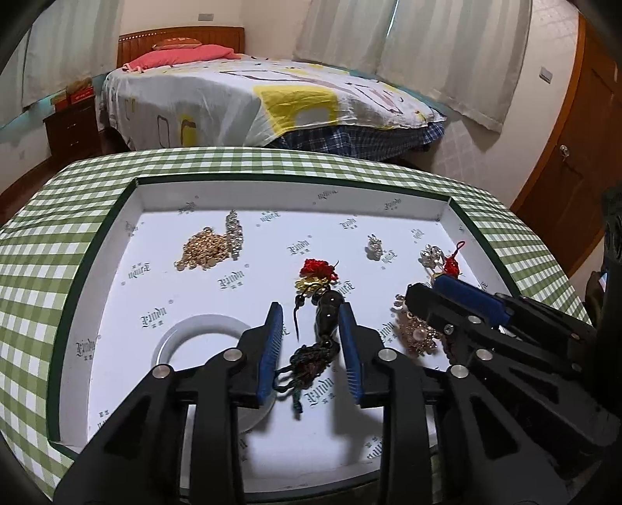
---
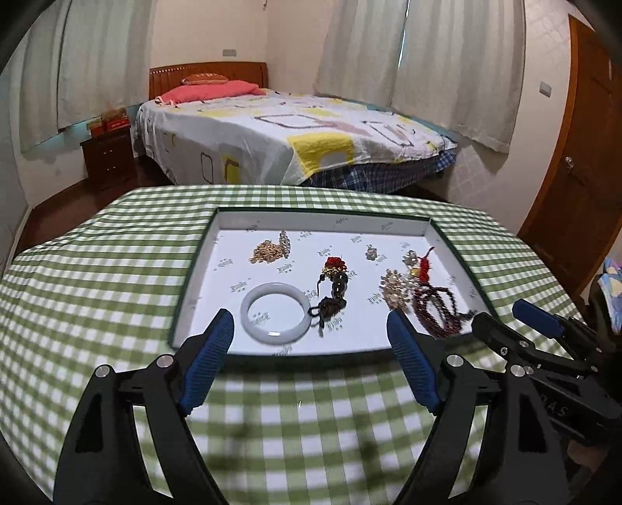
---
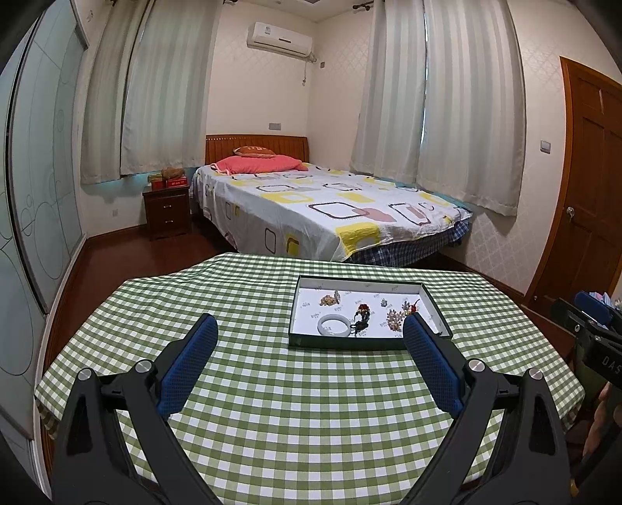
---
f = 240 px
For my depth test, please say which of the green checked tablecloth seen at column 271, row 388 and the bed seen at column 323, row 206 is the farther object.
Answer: The bed is more distant.
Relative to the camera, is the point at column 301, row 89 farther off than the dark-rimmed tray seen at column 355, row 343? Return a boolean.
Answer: true
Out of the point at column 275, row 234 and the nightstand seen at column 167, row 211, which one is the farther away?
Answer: It's the nightstand seen at column 167, row 211.
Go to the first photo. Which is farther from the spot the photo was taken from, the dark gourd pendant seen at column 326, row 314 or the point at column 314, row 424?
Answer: The dark gourd pendant seen at column 326, row 314, it's more distant.
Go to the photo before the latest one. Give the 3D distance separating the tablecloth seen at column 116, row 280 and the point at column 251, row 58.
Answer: ~2.886 m
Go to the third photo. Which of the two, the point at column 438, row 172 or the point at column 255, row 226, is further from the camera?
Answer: I think the point at column 438, row 172.
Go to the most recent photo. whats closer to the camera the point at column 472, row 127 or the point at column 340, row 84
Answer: The point at column 472, row 127 is nearer.
